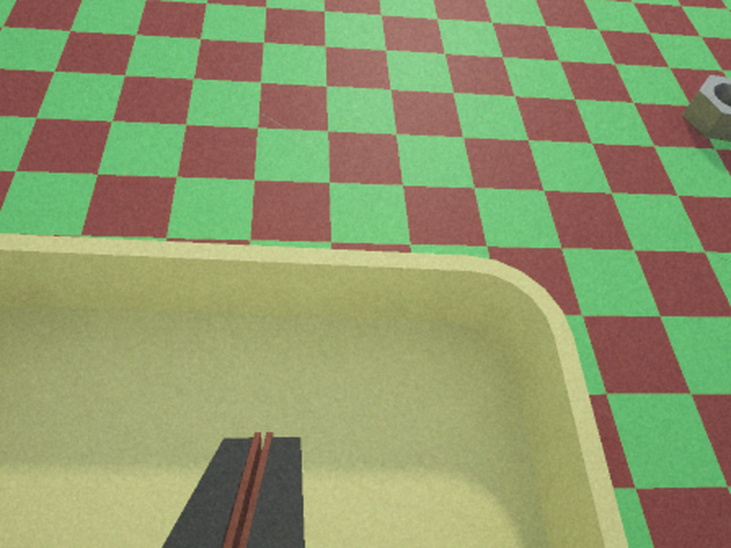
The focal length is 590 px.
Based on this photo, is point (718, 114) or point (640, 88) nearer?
point (718, 114)

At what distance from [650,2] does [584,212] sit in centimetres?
16.9

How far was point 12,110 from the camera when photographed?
217 mm

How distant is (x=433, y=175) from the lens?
224 millimetres

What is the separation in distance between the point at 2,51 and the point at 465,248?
20.3cm

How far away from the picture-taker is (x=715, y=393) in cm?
18.5

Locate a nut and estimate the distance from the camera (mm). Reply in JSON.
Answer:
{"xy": [720, 116], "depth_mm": 246}

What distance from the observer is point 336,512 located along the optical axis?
149mm

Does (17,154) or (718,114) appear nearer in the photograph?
(17,154)

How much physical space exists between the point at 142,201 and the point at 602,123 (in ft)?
0.626

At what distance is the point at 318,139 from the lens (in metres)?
0.227

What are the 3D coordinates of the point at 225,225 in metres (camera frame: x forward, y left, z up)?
(0.198, 0.048, 0.017)

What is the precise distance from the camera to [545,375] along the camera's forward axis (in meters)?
0.157

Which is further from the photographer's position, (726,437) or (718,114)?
(718,114)

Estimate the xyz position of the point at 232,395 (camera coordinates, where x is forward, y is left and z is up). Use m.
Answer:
(0.162, 0.037, -0.034)

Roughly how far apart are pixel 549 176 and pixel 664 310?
0.065m

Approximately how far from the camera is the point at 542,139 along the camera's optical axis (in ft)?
0.796

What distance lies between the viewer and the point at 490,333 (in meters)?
0.181
